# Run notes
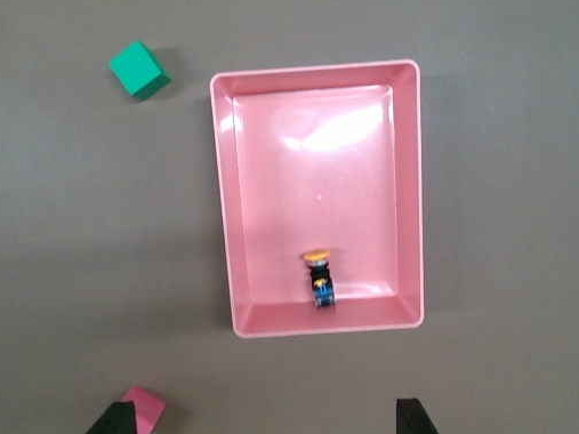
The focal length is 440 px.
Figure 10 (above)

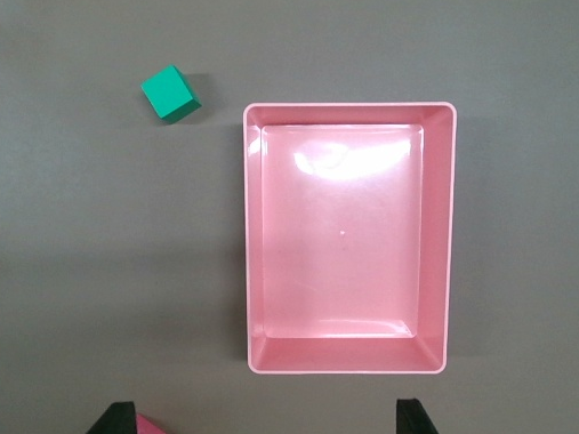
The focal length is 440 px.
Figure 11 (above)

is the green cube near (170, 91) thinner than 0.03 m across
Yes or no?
No

